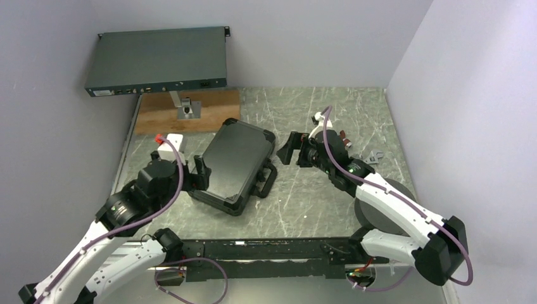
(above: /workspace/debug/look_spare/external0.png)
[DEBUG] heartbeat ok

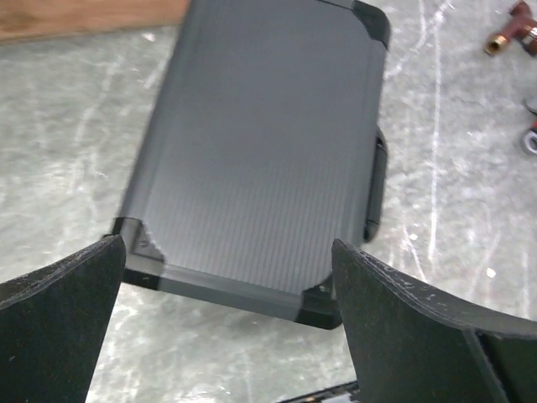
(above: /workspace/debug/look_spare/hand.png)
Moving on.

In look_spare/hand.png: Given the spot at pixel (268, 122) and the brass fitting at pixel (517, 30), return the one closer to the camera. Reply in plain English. the spot at pixel (268, 122)
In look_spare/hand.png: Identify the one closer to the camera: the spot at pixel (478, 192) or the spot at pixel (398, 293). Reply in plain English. The spot at pixel (398, 293) sits closer.
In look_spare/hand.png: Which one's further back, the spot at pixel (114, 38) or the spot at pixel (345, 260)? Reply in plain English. I think the spot at pixel (114, 38).
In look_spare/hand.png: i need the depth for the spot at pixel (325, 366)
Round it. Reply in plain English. Somewhere near 38 cm.
